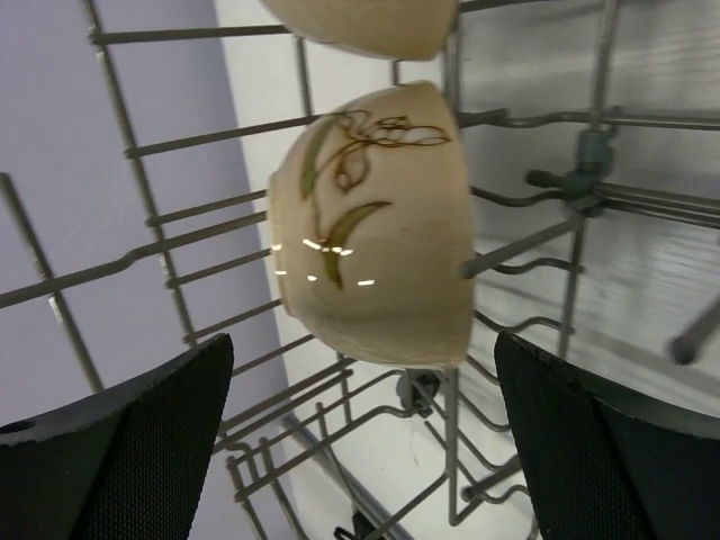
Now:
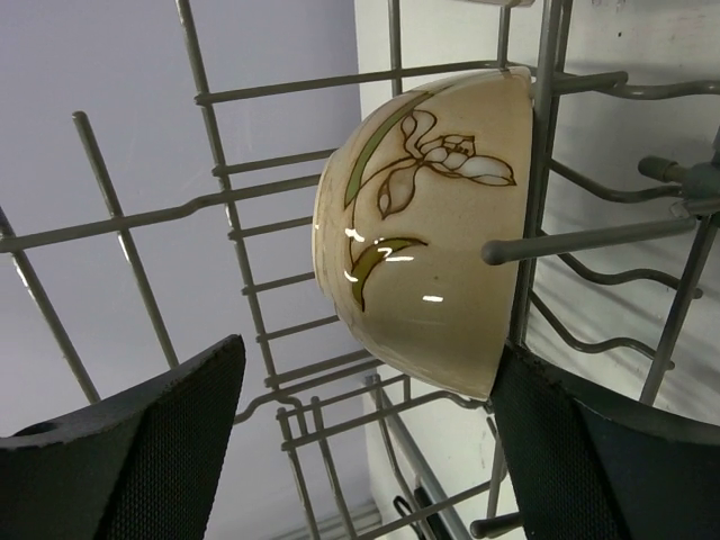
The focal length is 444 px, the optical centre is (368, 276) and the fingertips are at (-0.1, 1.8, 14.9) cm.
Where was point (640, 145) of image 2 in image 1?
[523, 163]
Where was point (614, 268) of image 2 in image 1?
[520, 260]
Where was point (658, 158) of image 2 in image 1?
[539, 170]
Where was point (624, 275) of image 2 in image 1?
[528, 265]
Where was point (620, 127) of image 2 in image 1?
[506, 152]
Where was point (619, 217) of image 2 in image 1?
[513, 223]
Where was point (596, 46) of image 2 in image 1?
[480, 93]
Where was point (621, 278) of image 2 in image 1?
[525, 267]
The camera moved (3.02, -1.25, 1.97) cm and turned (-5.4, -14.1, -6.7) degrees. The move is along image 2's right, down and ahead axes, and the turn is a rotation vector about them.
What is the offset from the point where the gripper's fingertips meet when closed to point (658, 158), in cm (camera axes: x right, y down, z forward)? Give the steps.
Same point in image 1: (539, 170)
Lens distortion: small
Corrected for the turn = (539, 170) rotated by (5.4, 14.1, 6.7) degrees = (705, 137)
Parallax in x = 705 - 658 = 47 px
Pixels from centre = 705 - 368 = 337 px
Depth = (focal length * move right - pixels from centre * move ahead) / parallax = (444 * 3.02 - 337 * 1.97) / 47 = (1340.88 - 663.89) / 47 = 676.99 / 47 = 14.4 cm
Right of the camera = (x - centre x) * depth / focal length = (658 - 368) * 14.4 / 444 = 9.4 cm
Down from the camera = (y - centre y) * depth / focal length = (158 - 276) * 14.4 / 444 = -3.8 cm
From the fingertips = (right, down, depth) - fingertips = (9.4, -3.8, 14.4) - (-0.1, 1.8, 14.9) = (9.5, -5.6, -0.5) cm
Is that point where the fingertips would close? no
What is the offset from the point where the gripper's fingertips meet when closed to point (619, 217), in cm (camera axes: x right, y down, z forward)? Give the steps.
Same point in image 1: (513, 223)
Lens distortion: small
Corrected for the turn = (513, 223) rotated by (5.4, 14.1, 6.7) degrees = (660, 197)
Parallax in x = 660 - 619 = 41 px
Pixels from centre = 660 - 368 = 292 px
Depth = (focal length * move right - pixels from centre * move ahead) / parallax = (444 * 3.02 - 292 * 1.97) / 41 = (1340.88 - 575.24) / 41 = 765.64 / 41 = 18.7 cm
Right of the camera = (x - centre x) * depth / focal length = (619 - 368) * 18.7 / 444 = 10.6 cm
Down from the camera = (y - centre y) * depth / focal length = (217 - 276) * 18.7 / 444 = -2.5 cm
From the fingertips = (right, down, depth) - fingertips = (10.6, -2.5, 18.7) - (-0.1, 1.8, 14.9) = (10.7, -4.3, 3.8) cm
Is that point where the fingertips would close? no
